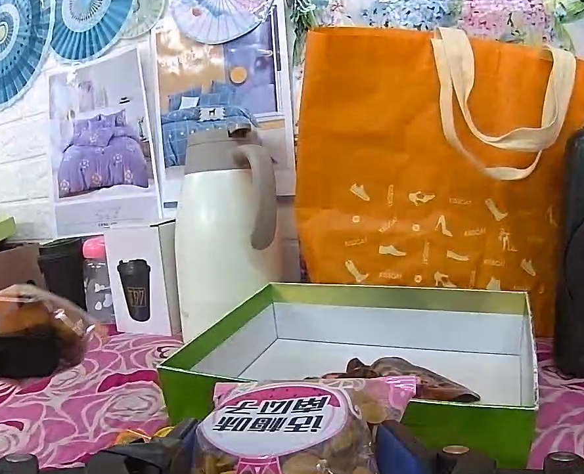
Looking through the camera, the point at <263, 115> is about 23.7 in away.
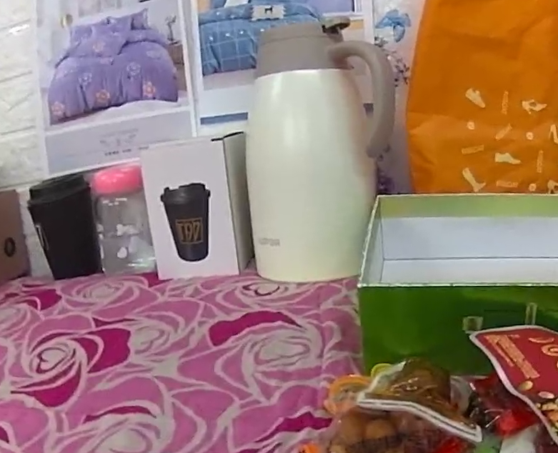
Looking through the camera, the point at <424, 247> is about 19.8 in away.
